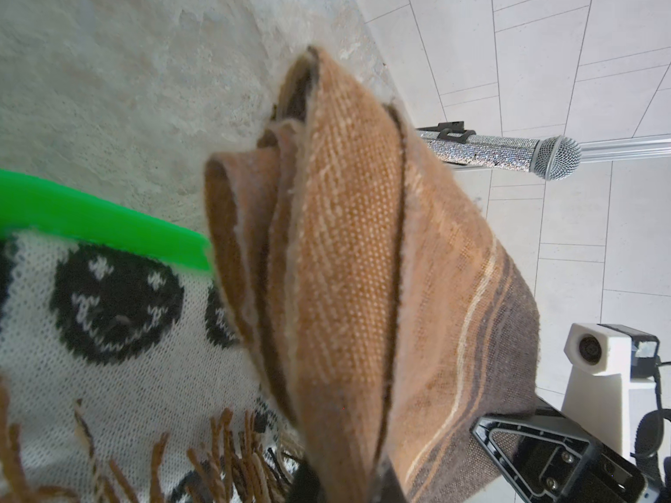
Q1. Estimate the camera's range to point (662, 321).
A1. Around 56.7cm

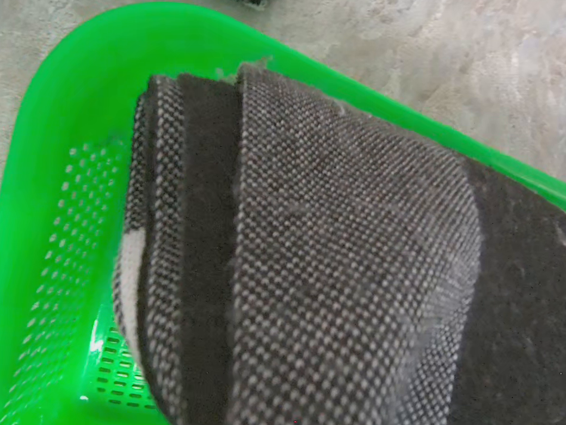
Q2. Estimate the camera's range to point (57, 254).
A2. Around 18.0cm

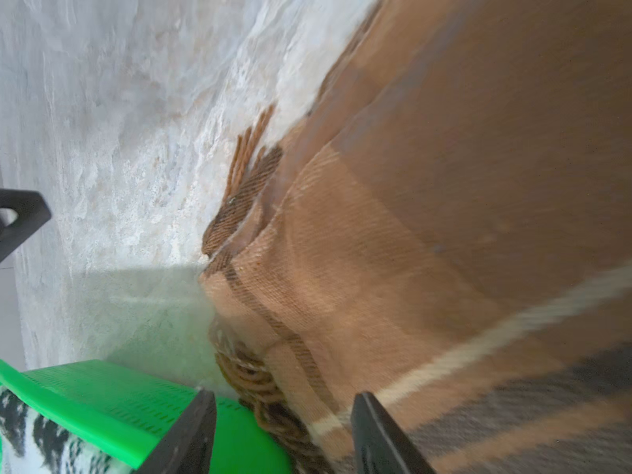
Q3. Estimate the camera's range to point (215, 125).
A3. Around 21.0cm

